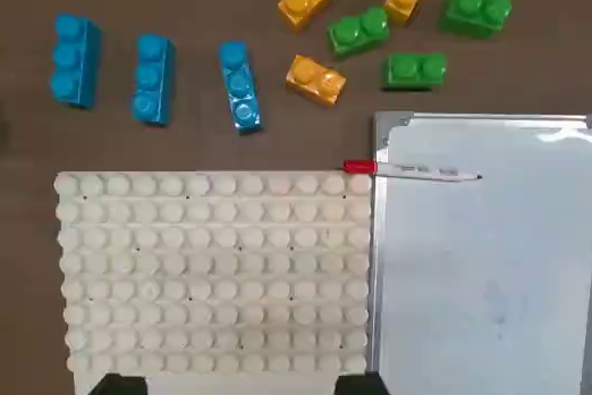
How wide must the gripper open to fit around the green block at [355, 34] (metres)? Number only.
0.04
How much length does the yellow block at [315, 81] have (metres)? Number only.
0.06
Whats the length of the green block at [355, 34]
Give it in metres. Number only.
0.06
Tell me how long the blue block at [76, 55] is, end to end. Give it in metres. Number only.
0.09
